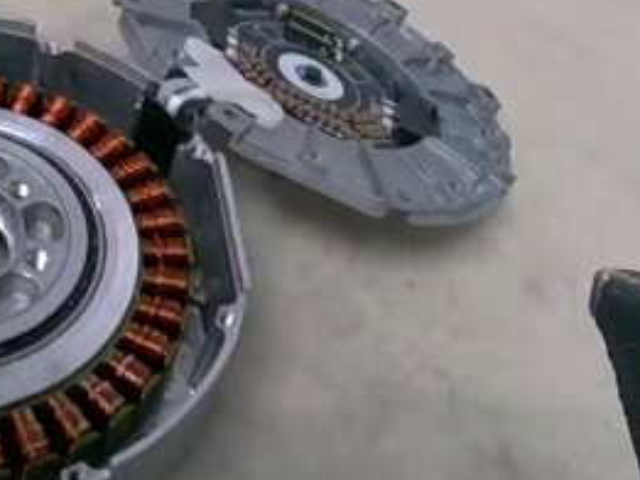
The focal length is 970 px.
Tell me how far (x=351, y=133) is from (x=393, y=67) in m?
0.024

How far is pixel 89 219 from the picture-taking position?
0.122m

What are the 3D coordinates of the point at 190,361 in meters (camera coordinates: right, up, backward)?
(-0.017, -0.016, -0.124)

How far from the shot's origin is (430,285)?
0.154 metres

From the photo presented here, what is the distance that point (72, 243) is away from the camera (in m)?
0.119

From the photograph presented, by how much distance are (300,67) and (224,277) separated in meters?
0.052

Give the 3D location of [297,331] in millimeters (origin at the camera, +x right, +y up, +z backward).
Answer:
(-3, -13, -141)

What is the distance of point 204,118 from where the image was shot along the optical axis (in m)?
0.131

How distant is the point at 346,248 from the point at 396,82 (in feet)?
0.114

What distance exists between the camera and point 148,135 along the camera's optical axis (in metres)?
0.138

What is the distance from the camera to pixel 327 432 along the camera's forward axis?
0.131m

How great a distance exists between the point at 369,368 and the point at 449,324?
0.66 inches

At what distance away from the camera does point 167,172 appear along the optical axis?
0.450 feet

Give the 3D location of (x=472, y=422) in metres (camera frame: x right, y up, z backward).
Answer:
(0.020, -0.025, -0.138)

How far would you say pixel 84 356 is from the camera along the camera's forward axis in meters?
0.110

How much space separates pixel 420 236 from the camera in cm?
16.1
